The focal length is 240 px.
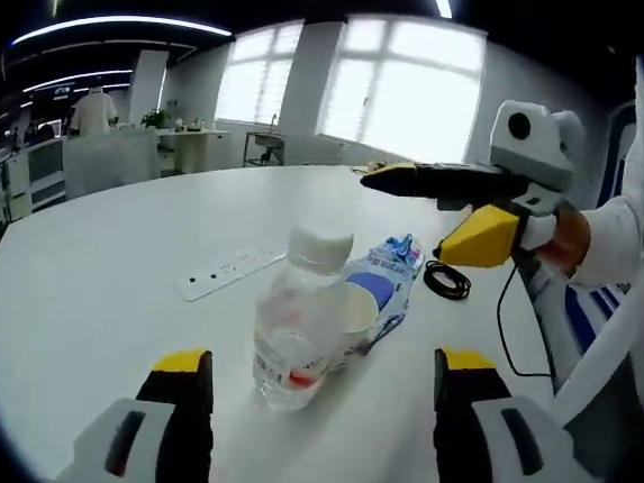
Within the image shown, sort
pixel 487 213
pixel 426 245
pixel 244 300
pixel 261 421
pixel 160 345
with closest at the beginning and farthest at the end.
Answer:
pixel 487 213 → pixel 261 421 → pixel 160 345 → pixel 244 300 → pixel 426 245

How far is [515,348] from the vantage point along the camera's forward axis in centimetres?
29.4

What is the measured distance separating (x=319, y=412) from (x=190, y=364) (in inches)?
6.37

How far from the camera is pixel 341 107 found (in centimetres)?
249.3

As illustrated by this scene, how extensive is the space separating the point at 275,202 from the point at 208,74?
4992 mm

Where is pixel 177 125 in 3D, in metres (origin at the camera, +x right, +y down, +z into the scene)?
(-1.920, -1.560, 2.441)

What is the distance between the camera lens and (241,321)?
0.872 ft

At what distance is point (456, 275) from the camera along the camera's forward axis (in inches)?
18.29

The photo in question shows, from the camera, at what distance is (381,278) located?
40.0 cm

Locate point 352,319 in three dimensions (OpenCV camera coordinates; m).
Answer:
(0.027, 0.069, 0.201)

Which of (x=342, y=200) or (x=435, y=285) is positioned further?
(x=342, y=200)

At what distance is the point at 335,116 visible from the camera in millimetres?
2564

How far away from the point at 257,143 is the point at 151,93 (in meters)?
3.660

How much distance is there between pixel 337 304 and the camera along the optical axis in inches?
5.10

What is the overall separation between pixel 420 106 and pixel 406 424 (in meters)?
2.592

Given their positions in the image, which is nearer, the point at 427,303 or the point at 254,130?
the point at 427,303

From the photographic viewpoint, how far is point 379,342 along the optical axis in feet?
0.930

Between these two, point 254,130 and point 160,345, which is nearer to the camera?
point 160,345

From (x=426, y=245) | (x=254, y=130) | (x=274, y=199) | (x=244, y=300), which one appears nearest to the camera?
(x=244, y=300)

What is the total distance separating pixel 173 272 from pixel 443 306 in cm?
46.0

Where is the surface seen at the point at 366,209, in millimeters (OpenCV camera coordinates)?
(155, -111, 804)

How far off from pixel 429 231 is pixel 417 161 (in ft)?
5.801

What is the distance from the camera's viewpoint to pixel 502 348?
11.51 inches
